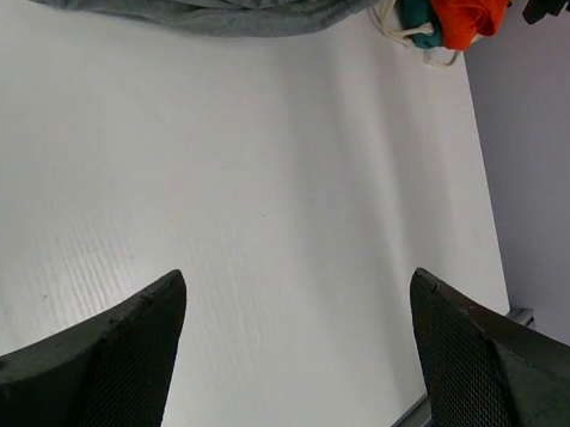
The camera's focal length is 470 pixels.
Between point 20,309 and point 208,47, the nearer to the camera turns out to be point 20,309.
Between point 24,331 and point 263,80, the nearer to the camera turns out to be point 24,331.
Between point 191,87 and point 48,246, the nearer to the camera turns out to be point 48,246.
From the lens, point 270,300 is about 37 centimetres away.
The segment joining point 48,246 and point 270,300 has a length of 17 centimetres.
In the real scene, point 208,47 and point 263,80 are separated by 6 centimetres, point to point.
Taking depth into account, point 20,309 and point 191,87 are 18 centimetres apart.
